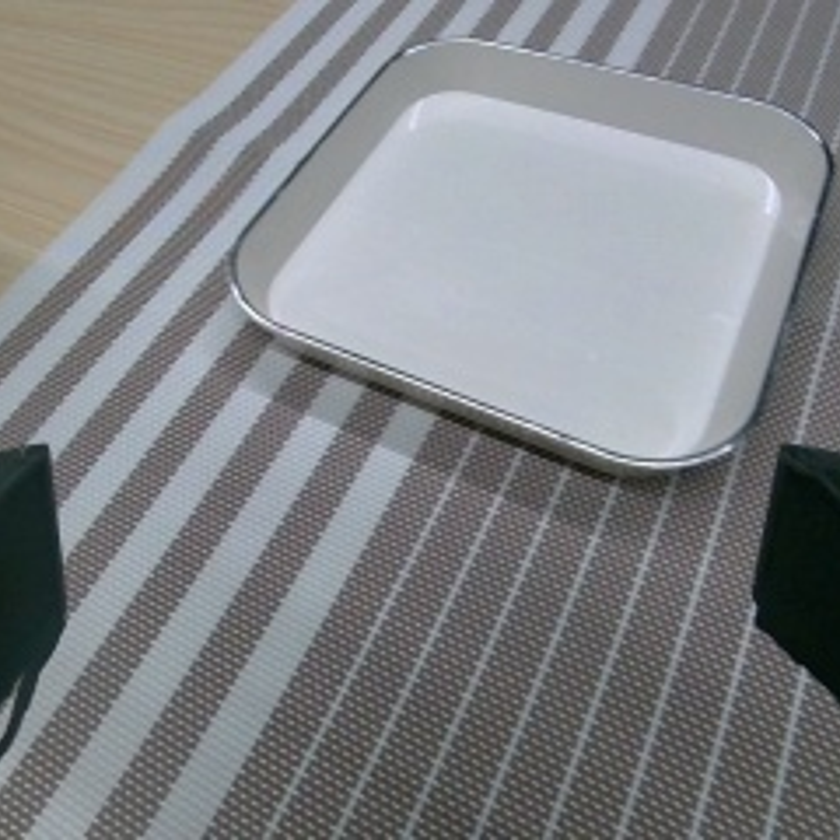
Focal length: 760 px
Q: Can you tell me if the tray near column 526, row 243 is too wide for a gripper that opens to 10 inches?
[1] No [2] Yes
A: 1
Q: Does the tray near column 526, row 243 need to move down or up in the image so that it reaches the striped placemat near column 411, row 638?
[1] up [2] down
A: 2
